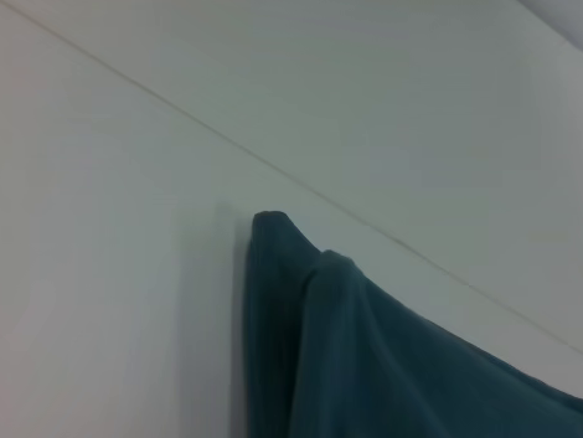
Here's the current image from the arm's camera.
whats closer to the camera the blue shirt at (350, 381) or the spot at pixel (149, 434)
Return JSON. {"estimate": "spot at pixel (149, 434)"}
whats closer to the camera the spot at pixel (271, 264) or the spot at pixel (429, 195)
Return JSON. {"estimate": "spot at pixel (271, 264)"}
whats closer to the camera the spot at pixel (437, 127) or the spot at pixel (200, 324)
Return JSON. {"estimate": "spot at pixel (200, 324)"}
